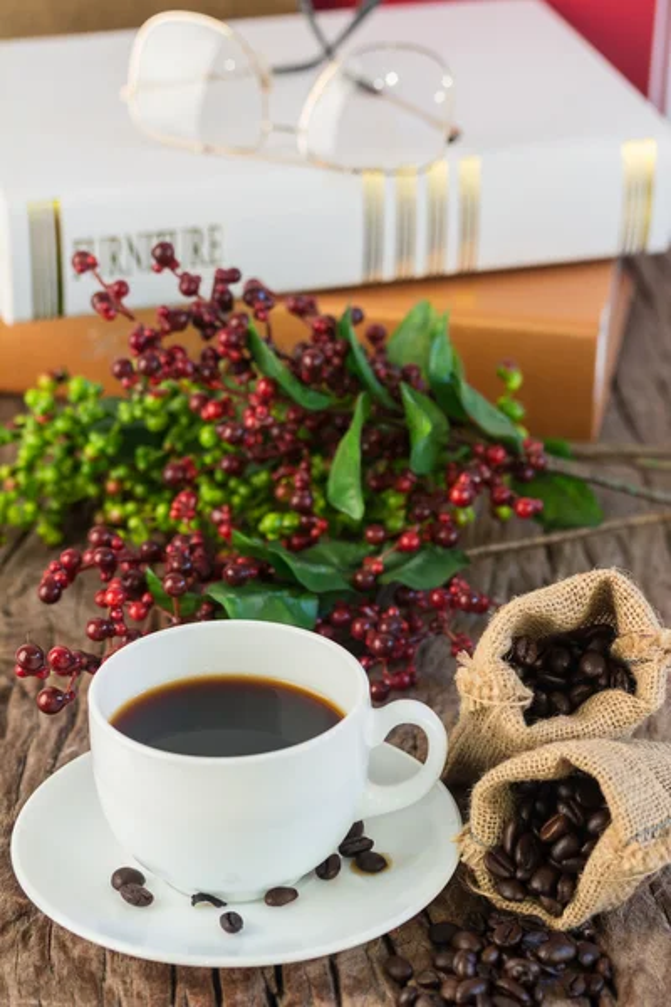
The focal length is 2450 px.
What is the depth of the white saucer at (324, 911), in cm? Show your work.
Endpoints: (11, 841), (452, 878)
Real size ≈ 14.4 cm
Size in pixels = √((452 − 11)² + (878 − 841)²) = 443 px
Distance from the camera = focal length × real size ÷ size in pixels = 2450 × 14.4 ÷ 443 = 79.6 cm
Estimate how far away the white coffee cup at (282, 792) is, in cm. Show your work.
Endpoints: (90, 752), (447, 752)
Real size ≈ 11.5 cm
Size in pixels = 447 − 90 = 357 px
Distance from the camera = focal length × real size ÷ size in pixels = 2450 × 11.5 ÷ 357 = 78.9 cm
